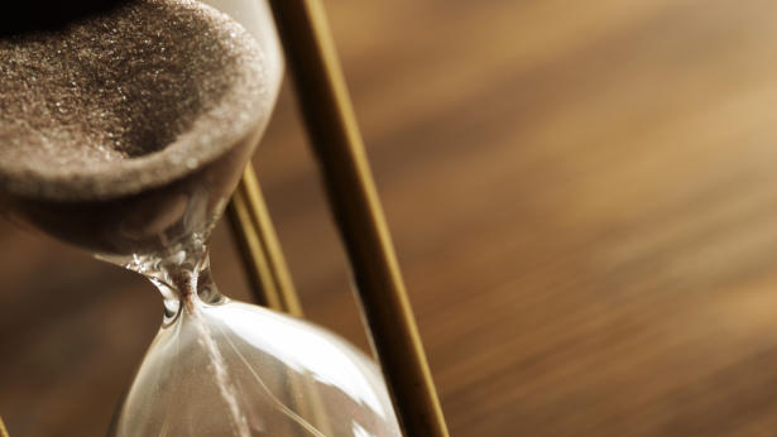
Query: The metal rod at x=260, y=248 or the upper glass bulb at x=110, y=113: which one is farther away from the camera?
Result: the metal rod
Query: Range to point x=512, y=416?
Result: 39.3 cm
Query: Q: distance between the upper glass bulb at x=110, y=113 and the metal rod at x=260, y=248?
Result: 6.9 cm
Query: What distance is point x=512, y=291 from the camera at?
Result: 42.9 cm
